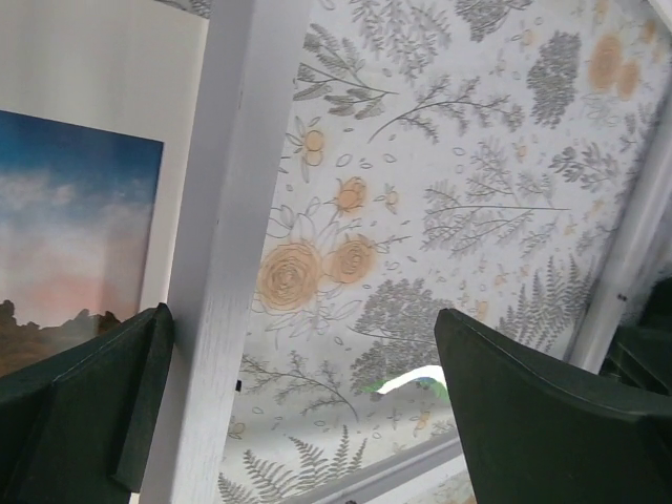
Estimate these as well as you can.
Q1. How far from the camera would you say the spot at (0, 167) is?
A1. 15 centimeters

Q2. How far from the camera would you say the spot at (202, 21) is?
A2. 18 centimeters

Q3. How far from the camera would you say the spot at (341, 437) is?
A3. 30 centimeters

